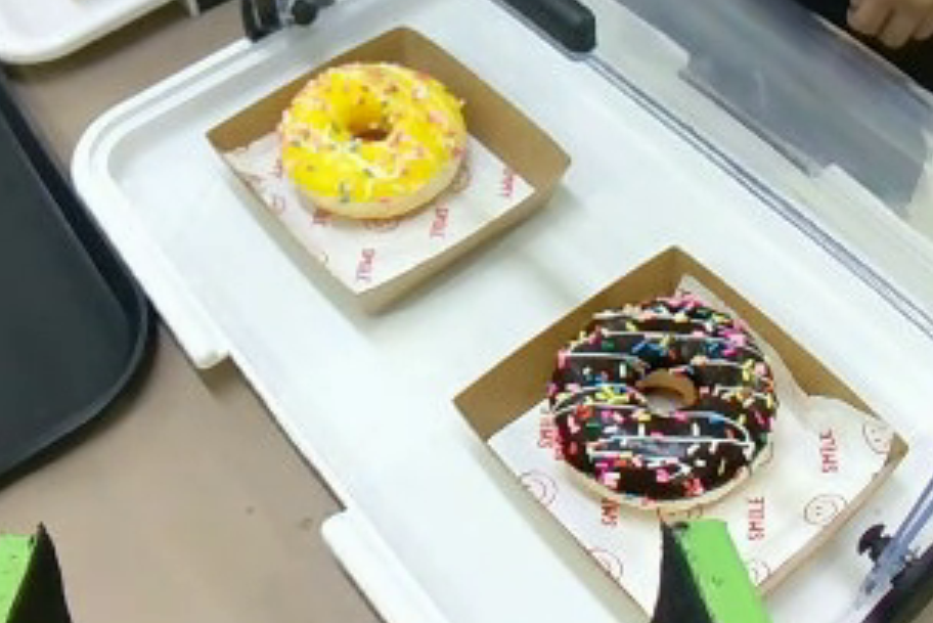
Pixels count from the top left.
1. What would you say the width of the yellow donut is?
9.4 cm
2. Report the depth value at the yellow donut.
58.4 cm
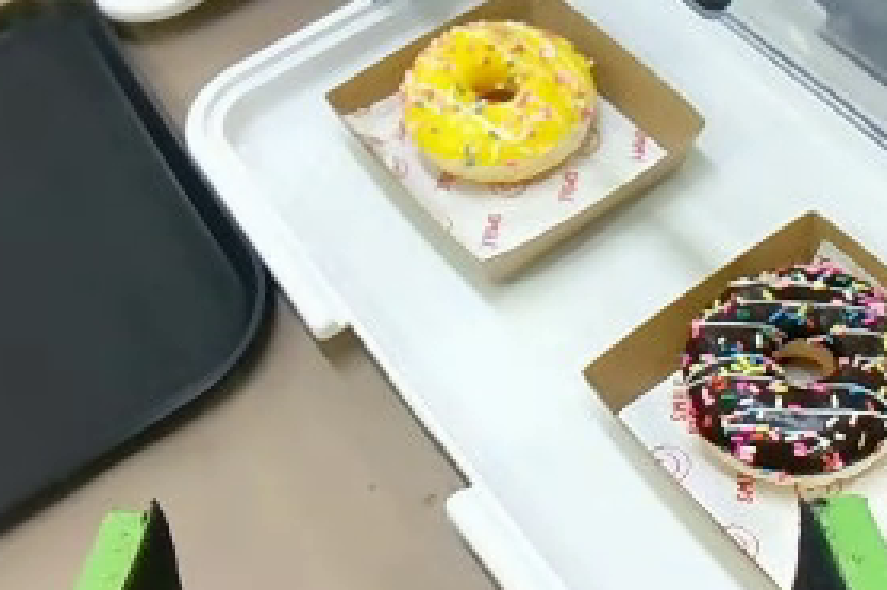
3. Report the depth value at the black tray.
58.6 cm
